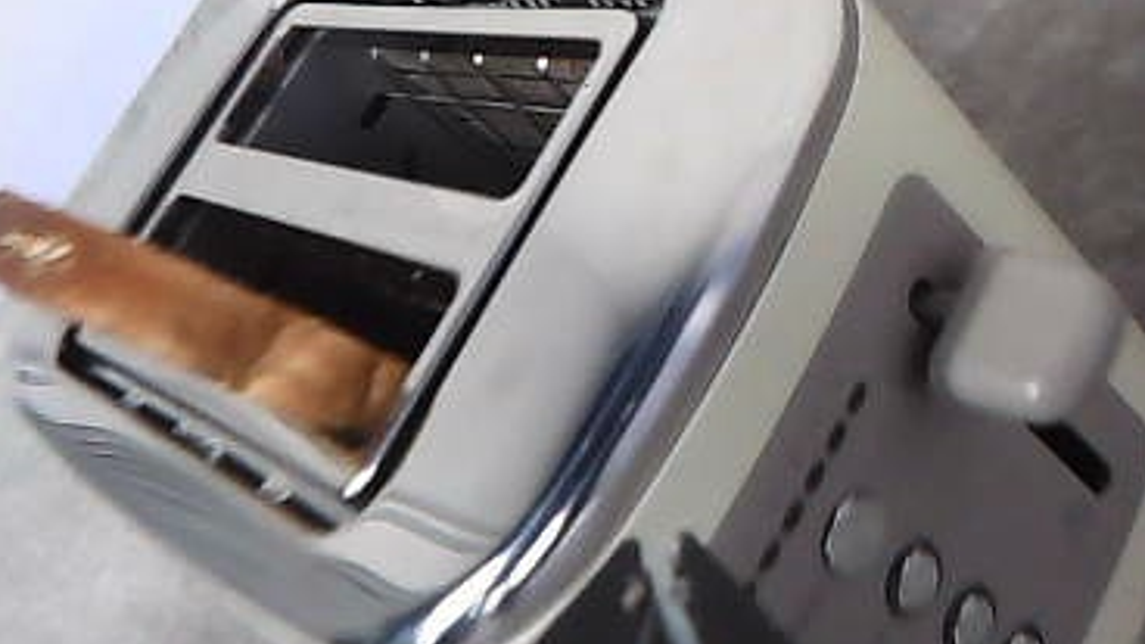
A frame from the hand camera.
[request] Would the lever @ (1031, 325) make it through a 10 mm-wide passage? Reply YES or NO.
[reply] NO
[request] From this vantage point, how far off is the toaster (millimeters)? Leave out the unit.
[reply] 214
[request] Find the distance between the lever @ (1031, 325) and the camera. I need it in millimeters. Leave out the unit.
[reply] 226
